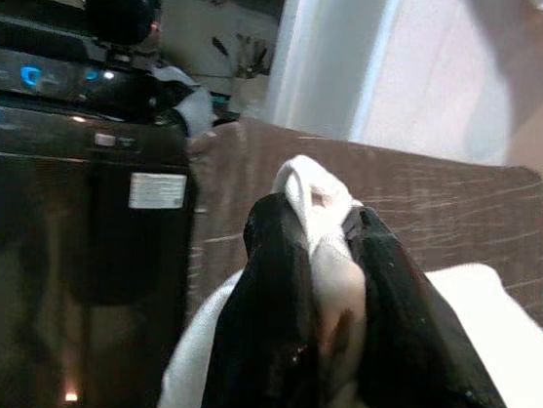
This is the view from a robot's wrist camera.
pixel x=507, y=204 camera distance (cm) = 38.5
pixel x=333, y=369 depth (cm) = 6.3
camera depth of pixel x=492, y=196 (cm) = 38.3
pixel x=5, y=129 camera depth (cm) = 42.9
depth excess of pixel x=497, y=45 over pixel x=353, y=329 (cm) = 31.6
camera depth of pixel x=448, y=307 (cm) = 6.3
